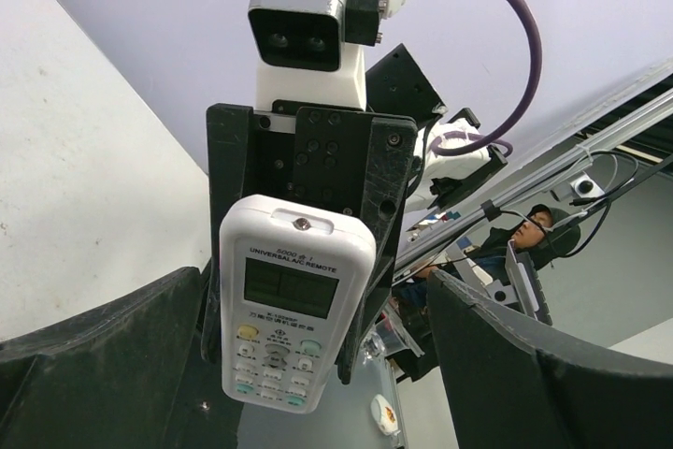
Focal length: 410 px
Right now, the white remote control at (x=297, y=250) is 3.1 centimeters from the gripper tips.
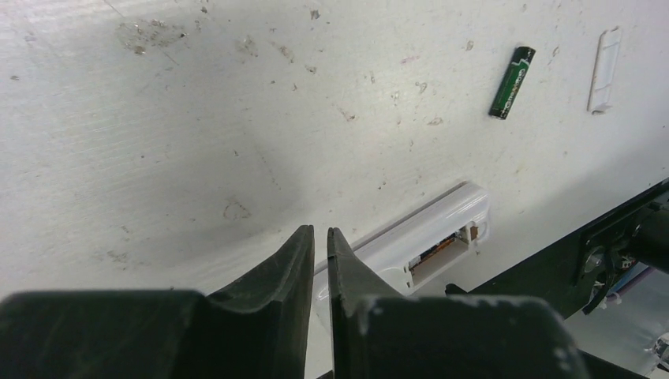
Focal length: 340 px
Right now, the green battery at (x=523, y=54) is 16.2 centimeters from the gripper tips.
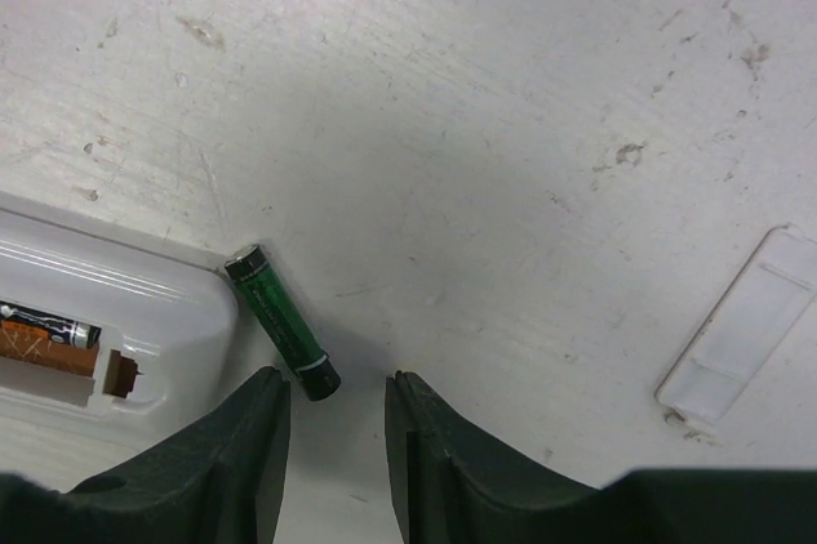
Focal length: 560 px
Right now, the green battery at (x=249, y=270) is 3.8 centimeters from the gripper tips.
